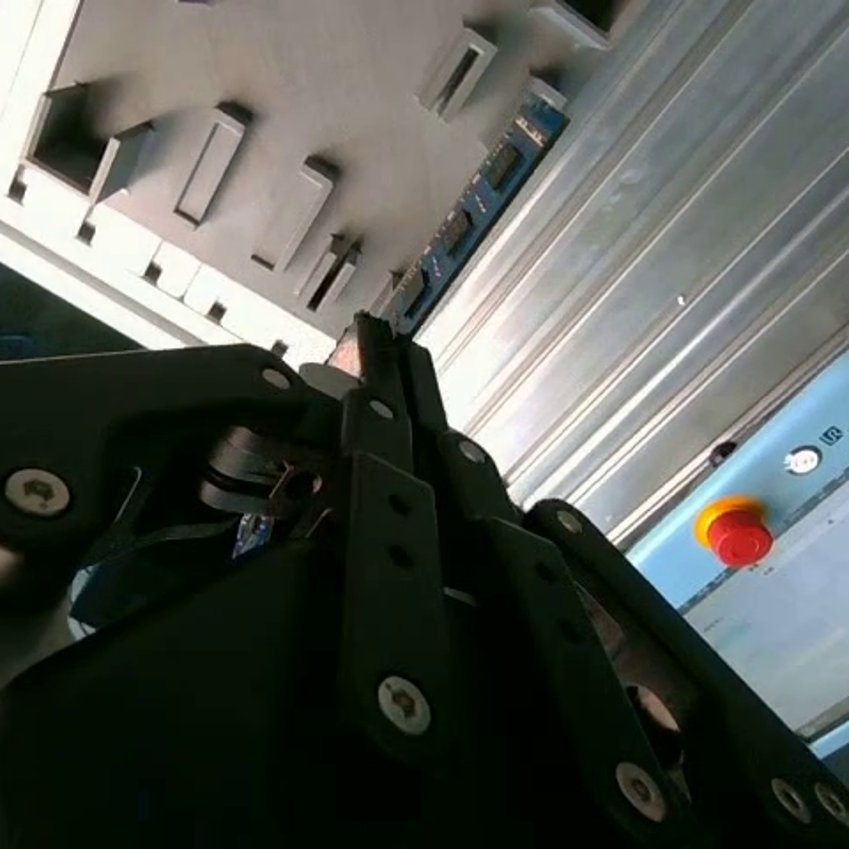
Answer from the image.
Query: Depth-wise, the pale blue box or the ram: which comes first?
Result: The ram
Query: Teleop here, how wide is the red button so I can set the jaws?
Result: Roughly 3.5 centimetres
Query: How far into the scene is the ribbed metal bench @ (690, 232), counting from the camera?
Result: Roughly 34.0 centimetres
